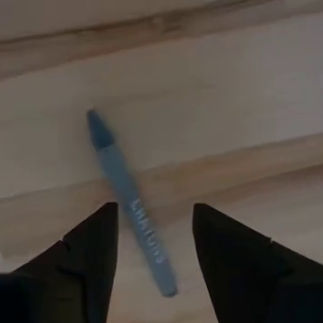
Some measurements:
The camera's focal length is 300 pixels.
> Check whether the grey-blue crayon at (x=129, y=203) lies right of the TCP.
no
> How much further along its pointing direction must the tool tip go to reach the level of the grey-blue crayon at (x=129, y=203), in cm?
Close to 1.1 cm.
